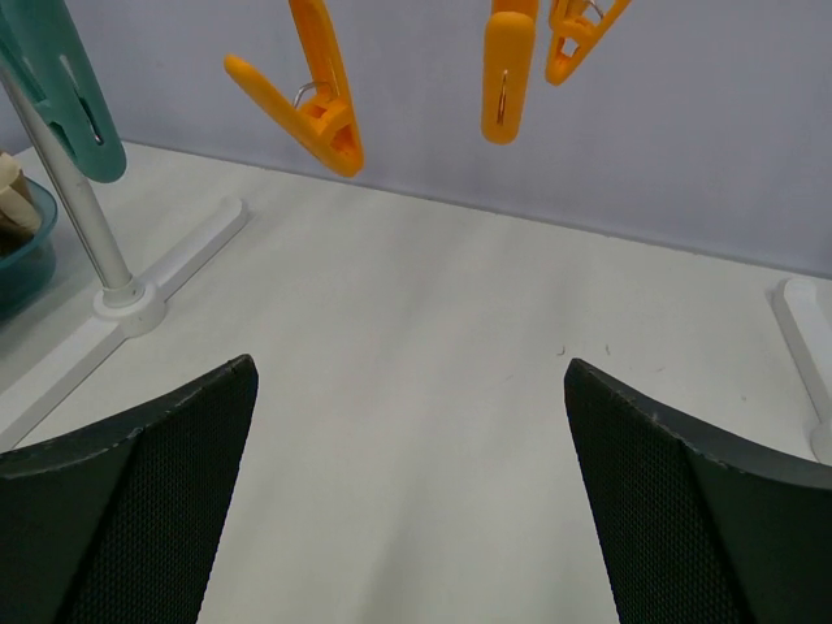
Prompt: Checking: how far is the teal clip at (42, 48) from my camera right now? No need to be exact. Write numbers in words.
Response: Fifteen centimetres.

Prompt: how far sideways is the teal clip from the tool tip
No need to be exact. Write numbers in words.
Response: Eleven centimetres left.

